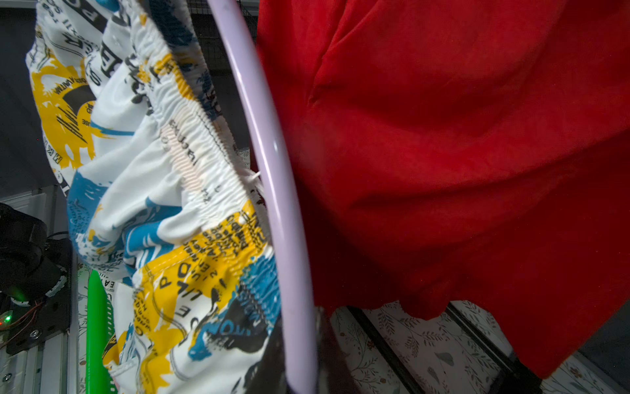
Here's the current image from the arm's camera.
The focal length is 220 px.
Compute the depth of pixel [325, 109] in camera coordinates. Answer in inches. 7.3
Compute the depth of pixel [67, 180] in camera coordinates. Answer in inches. 6.1
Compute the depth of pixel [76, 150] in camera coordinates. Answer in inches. 6.0
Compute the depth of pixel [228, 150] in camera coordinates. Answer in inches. 4.2
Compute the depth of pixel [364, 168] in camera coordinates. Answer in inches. 8.1
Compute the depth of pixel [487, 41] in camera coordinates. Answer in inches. 5.7
